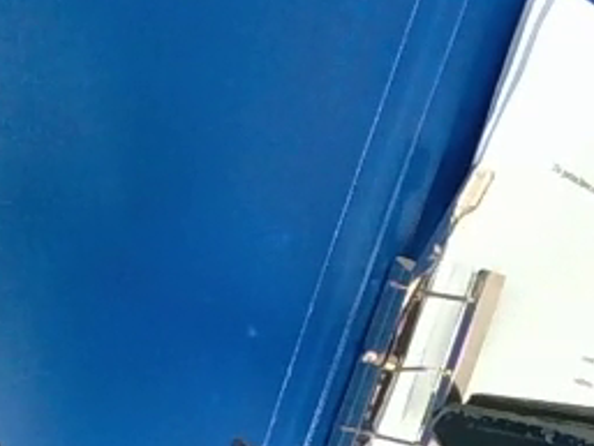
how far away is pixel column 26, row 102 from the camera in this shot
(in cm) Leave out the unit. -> 24.2
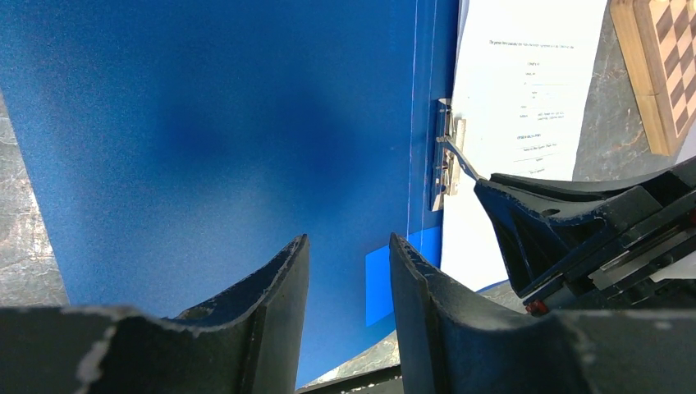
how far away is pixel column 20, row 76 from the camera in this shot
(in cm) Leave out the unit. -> 16.3
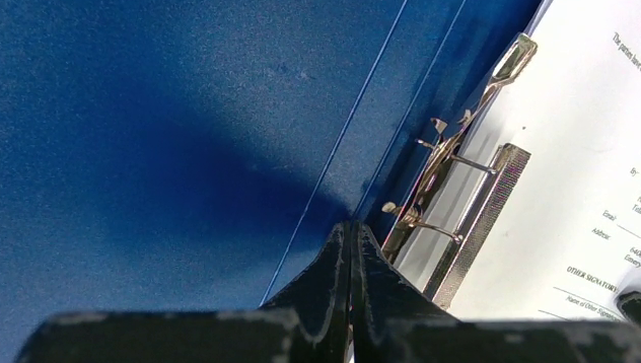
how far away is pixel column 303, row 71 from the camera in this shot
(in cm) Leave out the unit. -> 12.9
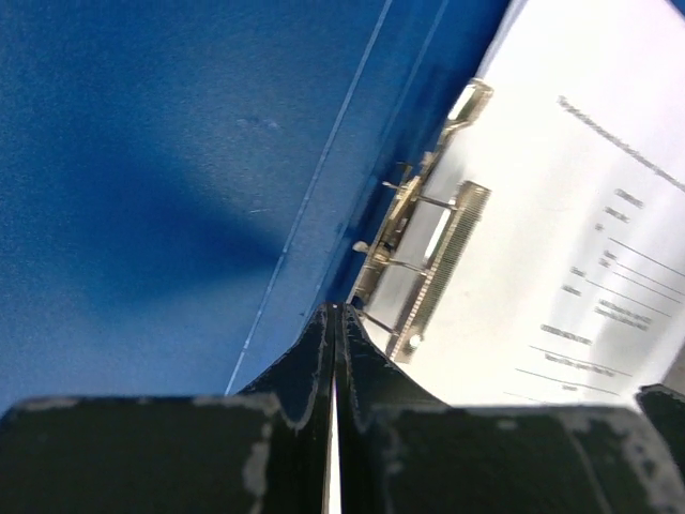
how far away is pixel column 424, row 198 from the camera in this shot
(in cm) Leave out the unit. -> 16.9
